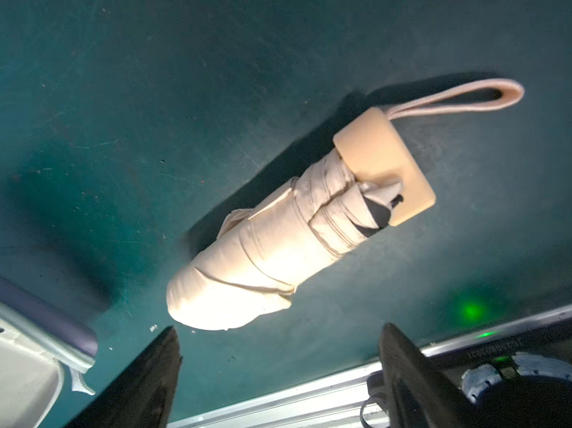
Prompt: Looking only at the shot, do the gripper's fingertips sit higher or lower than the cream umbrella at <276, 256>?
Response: lower

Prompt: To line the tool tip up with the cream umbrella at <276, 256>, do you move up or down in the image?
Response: up

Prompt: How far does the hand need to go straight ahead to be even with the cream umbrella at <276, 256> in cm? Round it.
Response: approximately 4 centimeters

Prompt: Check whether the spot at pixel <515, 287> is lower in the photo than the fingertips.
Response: no

